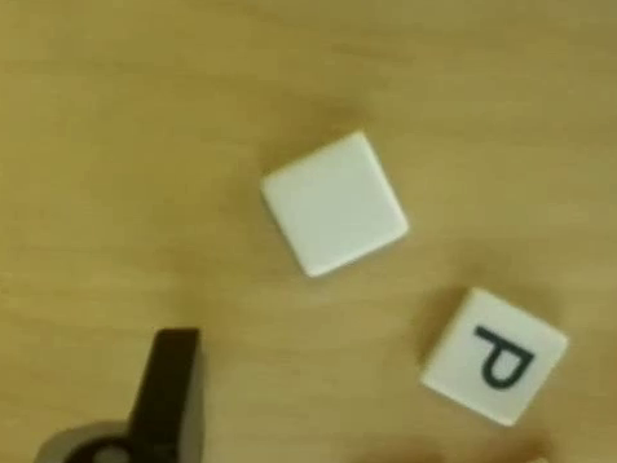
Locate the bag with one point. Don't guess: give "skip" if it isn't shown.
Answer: skip
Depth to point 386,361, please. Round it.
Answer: 16 cm.
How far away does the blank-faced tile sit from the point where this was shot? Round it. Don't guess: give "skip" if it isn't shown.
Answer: 15 cm.
